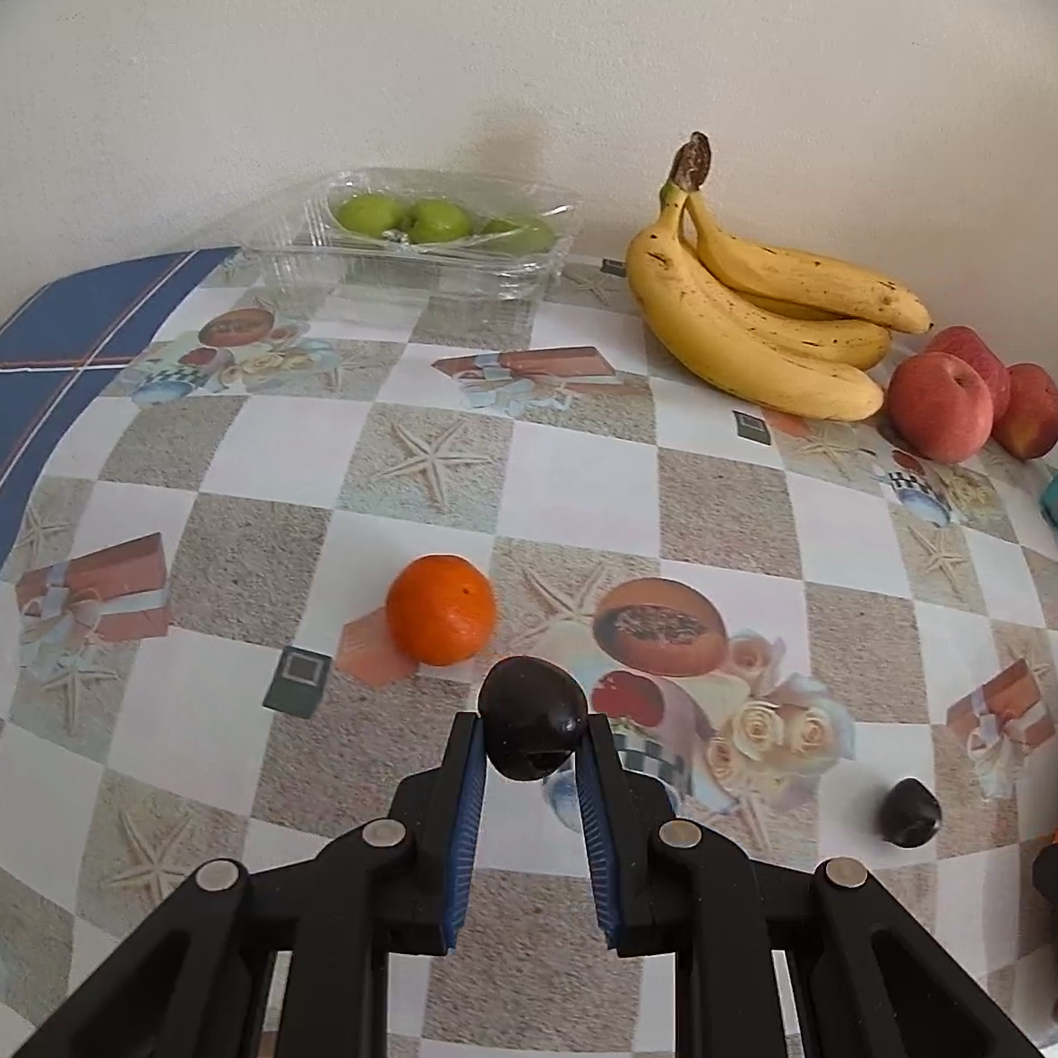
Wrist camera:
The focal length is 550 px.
[request] Is the dark plum wider than a width of 2 inches?
[reply] no
[request] With the loose orange at <441, 610> as the destination, does the dark plum travel closer to the camera or farther from the camera?
[reply] farther
